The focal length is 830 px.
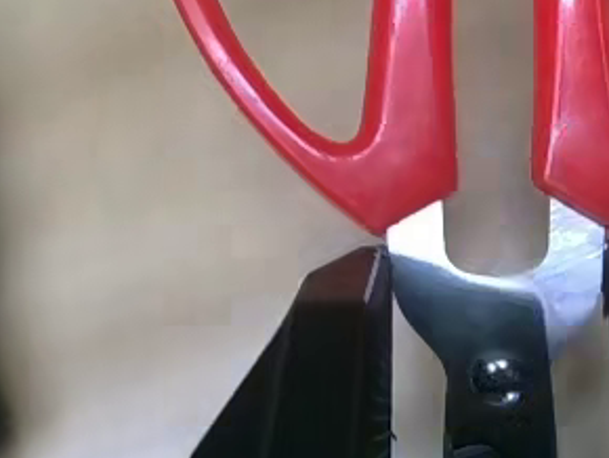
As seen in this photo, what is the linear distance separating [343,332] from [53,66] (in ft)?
0.375

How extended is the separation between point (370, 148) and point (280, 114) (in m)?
0.011

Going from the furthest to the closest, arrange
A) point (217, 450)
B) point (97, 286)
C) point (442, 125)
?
point (97, 286), point (442, 125), point (217, 450)

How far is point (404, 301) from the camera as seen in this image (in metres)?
0.094

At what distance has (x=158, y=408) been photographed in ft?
0.493

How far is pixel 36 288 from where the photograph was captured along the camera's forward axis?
0.529 ft

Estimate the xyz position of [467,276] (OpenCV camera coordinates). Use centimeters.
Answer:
(1.8, 0.5, 9.3)

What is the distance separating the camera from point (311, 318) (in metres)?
0.080

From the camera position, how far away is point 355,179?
3.65 inches

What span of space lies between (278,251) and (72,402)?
0.146ft

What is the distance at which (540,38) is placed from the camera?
0.089 meters

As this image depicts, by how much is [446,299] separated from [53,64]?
0.354 feet

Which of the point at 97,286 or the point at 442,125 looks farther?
the point at 97,286

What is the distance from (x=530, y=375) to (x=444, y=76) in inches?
1.37

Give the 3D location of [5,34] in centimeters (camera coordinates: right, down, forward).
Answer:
(-5.9, -3.9, 17.5)

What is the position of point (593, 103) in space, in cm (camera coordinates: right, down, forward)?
(3.1, -1.4, 8.7)

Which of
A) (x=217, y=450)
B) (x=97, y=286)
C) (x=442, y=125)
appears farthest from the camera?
(x=97, y=286)

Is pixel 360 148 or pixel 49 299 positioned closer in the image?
pixel 360 148

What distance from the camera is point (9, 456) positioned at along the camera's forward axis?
0.508 feet

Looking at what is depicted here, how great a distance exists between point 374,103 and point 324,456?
4.1 cm

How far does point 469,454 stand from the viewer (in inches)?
3.74

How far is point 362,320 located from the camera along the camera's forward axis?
7.9cm
